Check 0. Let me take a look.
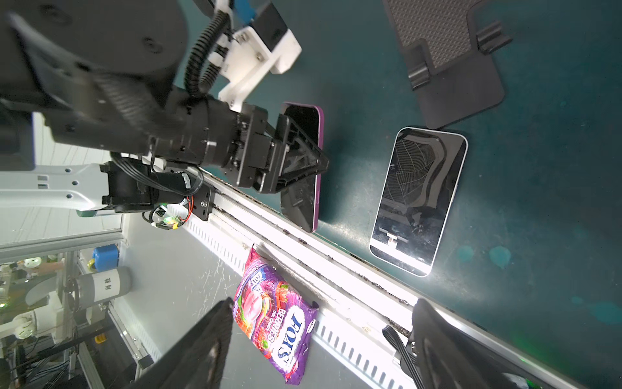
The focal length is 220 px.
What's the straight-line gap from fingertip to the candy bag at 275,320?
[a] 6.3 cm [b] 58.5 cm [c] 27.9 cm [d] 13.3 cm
[c]
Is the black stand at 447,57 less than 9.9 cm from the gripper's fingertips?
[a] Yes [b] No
[b]
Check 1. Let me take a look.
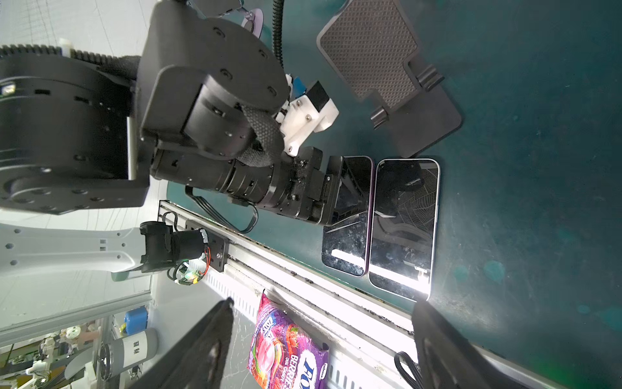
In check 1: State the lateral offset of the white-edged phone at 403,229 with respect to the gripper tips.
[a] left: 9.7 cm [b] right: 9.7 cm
[b]
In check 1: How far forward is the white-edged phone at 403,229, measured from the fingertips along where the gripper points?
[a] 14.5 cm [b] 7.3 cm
[a]
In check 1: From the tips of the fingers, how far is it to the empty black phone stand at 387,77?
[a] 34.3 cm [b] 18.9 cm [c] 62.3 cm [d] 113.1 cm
[b]
